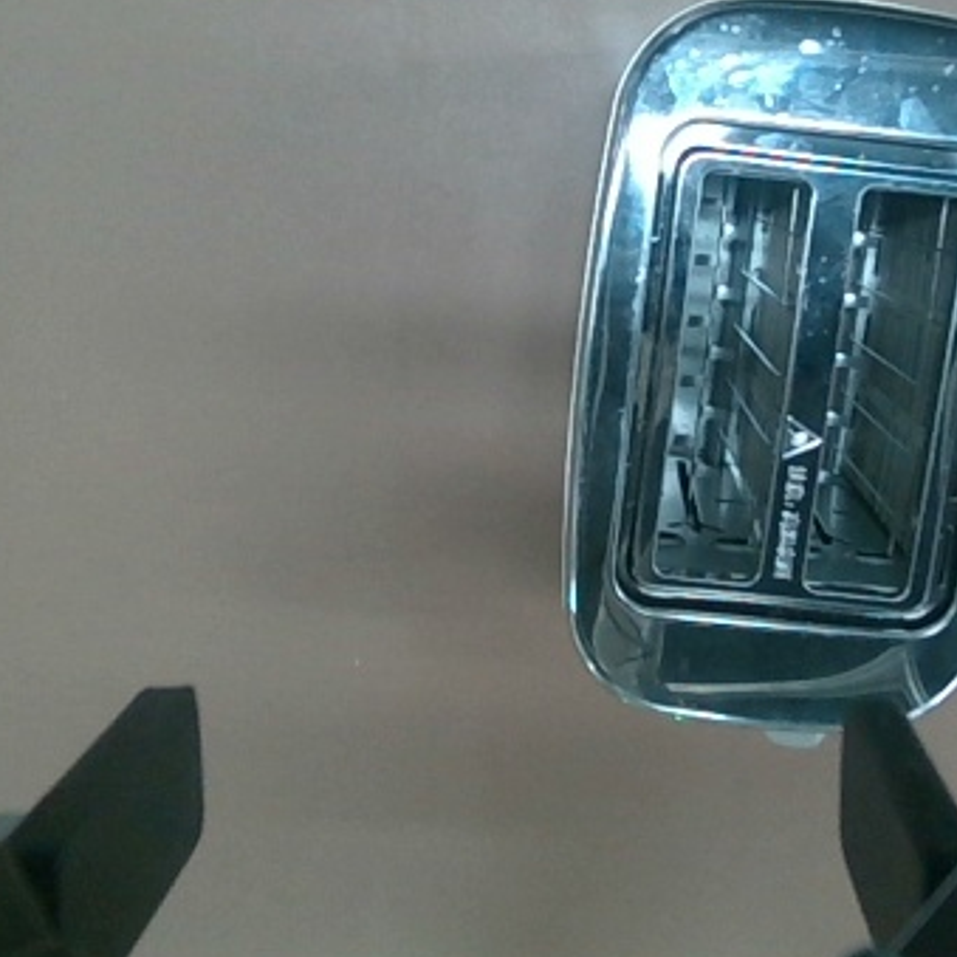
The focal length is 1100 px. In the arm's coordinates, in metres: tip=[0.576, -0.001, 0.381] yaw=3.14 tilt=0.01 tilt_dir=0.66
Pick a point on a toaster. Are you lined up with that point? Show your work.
Toaster: at (822, 388)
Where the gripper would land: (570, 424)
Error right in the picture ≈ 0.085 m
Error up in the picture ≈ 0.012 m
Picture right, in the arm's axes = (cos(yaw), sin(yaw)) = (cos(3.14), sin(3.14)) = (-1.000, 0.002)
Picture up, in the arm's axes = (-sin(yaw), cos(yaw)) = (-0.002, -1.000)
Move = error right · picture right + error up · picture up = 0.085 · (-1.000, 0.002) + 0.012 · (-0.002, -1.000) = (-0.085, -0.012) m
Goal = tip + move = (0.576, -0.001) + (-0.085, -0.012) = (0.491, -0.013) m
Distance to move = √((-0.085)² + (-0.012)²) = 0.086 m
Lined up (within 0.02 m)? 0.086 ≥ 0.02, so no
